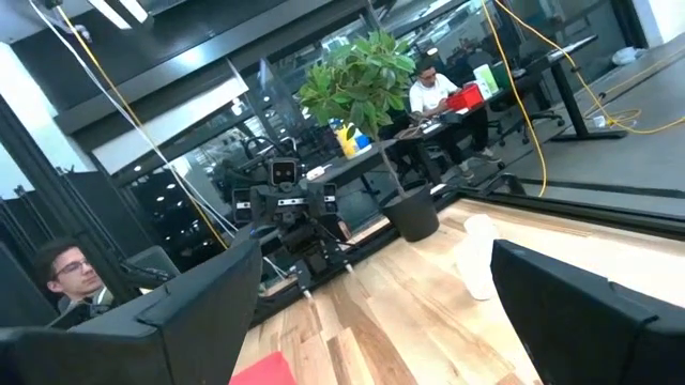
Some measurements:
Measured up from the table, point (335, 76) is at 14 inches.
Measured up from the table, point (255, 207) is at 9 inches.
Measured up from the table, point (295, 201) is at 8 inches.
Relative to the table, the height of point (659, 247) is 0 inches.
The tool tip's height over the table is 10 inches.
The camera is 11 inches above the table.
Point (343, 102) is 12 inches above the table.
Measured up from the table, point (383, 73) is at 13 inches.
